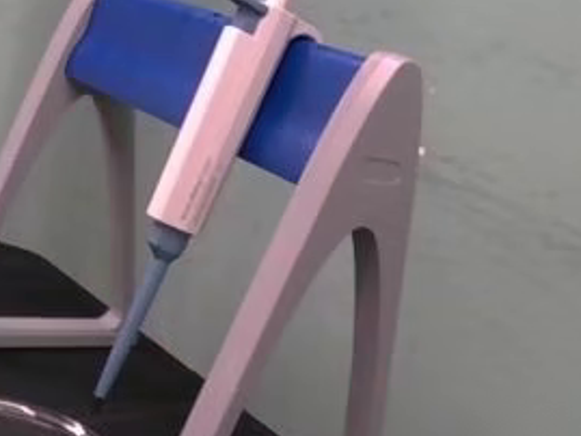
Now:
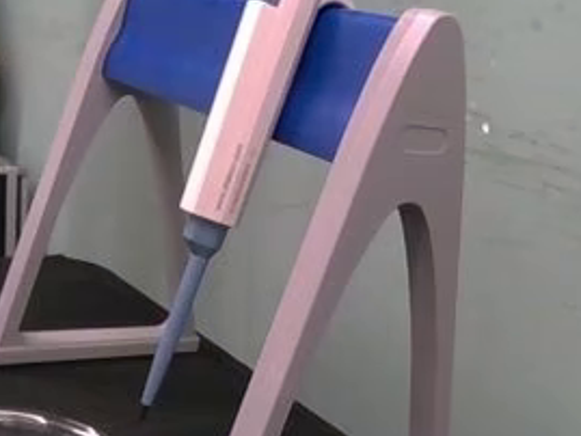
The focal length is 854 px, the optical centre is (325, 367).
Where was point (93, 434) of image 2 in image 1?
[79, 429]
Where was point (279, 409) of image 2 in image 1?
[233, 408]
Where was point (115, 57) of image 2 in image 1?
[79, 57]
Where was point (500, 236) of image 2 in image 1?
[428, 253]
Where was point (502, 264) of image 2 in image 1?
[428, 280]
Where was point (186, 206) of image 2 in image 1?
[153, 212]
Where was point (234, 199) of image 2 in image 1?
[199, 210]
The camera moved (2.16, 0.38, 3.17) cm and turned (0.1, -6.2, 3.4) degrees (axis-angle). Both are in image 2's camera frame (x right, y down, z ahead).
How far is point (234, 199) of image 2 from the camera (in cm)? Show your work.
In image 1: (199, 210)
Lens distortion: small
With the camera's turn undone = (199, 210) rotated by (-0.1, 6.2, -3.4) degrees = (283, 218)
Shift in x = 283 - 234 = 49 px
Pixels from centre = 283 - 325 = -42 px
Depth = (focal length × move right - pixels from centre × move ahead) / shift = (854 × 2.16 - (-42) × 3.17) / 49 = (1844.64 - (-133.14)) / 49 = 1977.78 / 49 = 40.4 cm
